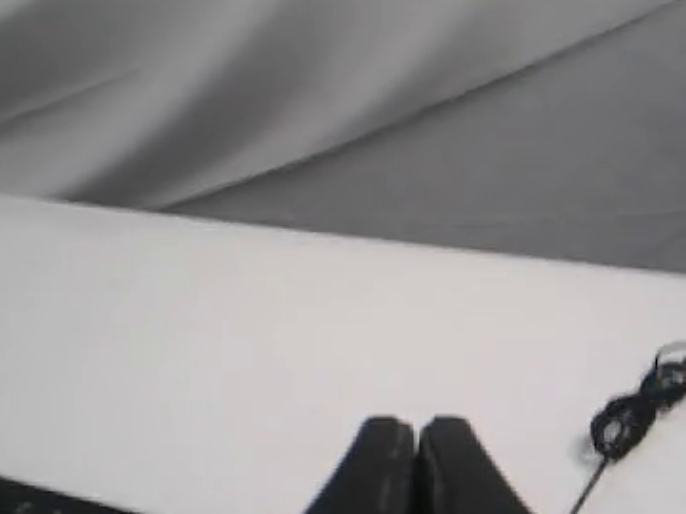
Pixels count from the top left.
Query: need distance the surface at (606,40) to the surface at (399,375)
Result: about 42.4 centimetres
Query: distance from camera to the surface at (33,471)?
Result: about 53.3 centimetres
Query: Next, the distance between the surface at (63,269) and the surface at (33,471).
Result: about 29.7 centimetres
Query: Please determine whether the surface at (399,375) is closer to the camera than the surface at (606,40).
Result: yes
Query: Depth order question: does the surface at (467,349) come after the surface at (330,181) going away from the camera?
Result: no
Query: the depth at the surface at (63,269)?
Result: about 80.2 centimetres
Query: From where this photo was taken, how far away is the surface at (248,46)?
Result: about 86.8 centimetres
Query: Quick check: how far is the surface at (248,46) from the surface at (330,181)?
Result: about 18.3 centimetres
